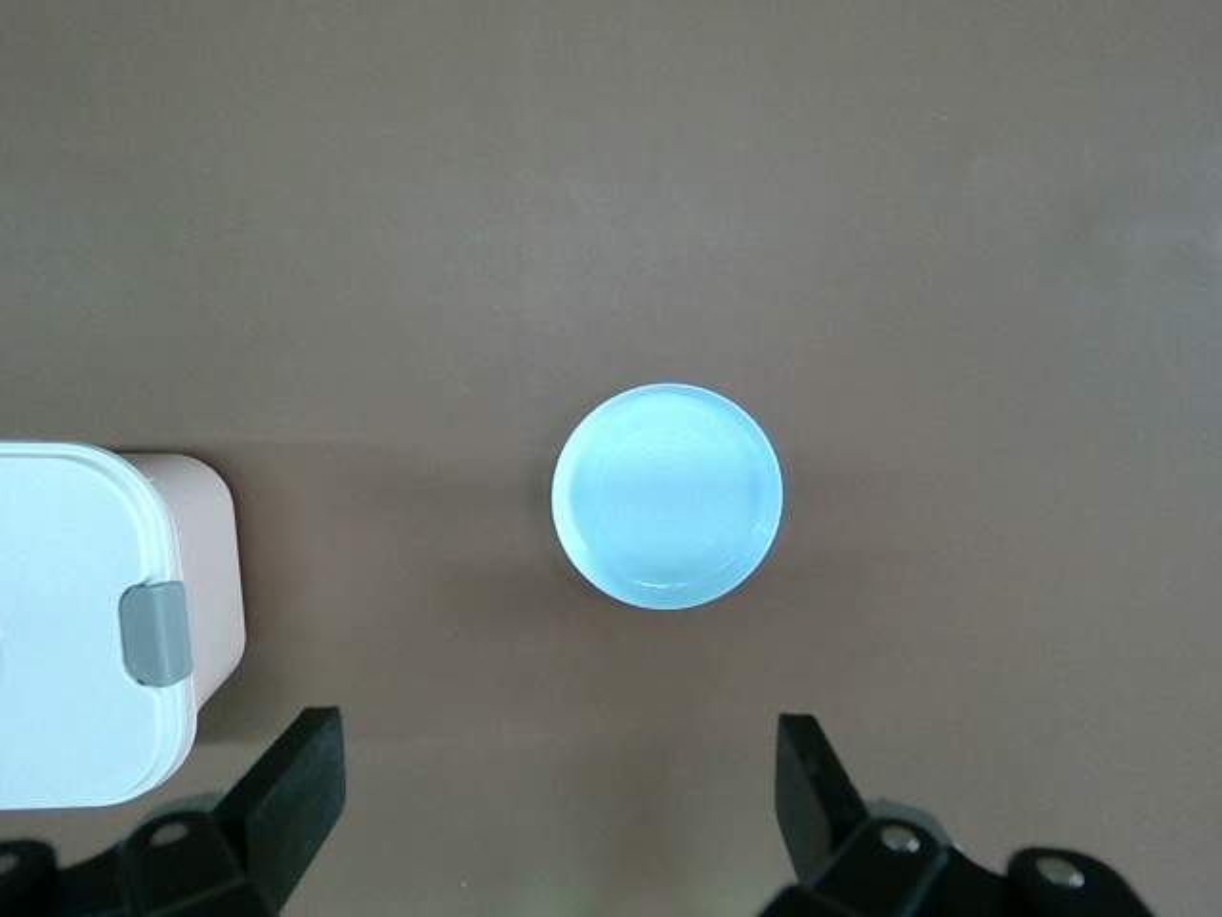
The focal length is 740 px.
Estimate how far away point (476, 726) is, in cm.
63.8
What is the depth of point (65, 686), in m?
0.462
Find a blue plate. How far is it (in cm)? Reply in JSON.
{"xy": [669, 476], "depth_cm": 60.2}
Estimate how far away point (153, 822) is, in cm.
11.9
